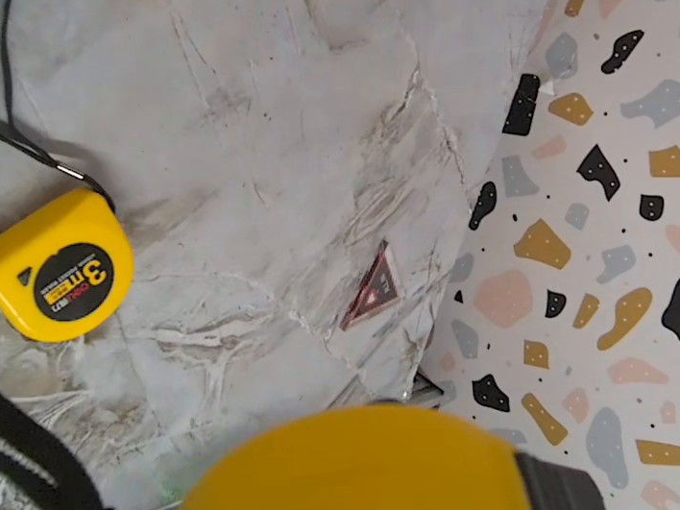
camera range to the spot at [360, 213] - 45 cm
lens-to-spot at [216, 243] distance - 37 cm
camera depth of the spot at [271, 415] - 48 cm
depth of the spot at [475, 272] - 65 cm
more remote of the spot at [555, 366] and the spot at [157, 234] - The spot at [555, 366]
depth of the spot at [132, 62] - 29 cm
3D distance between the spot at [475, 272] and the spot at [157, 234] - 39 cm
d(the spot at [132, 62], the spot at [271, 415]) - 27 cm
